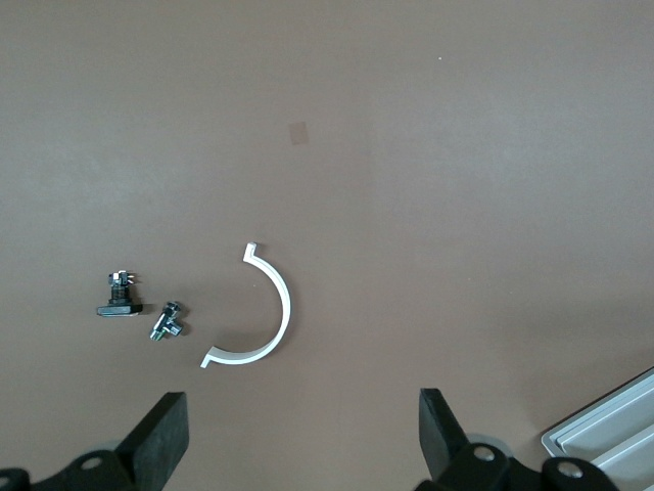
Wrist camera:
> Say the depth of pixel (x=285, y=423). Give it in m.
~0.595 m.
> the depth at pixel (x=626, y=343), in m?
~0.561 m.
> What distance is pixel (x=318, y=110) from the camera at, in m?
~0.543 m.
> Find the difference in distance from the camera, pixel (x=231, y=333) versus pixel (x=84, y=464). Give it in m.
~0.481 m.
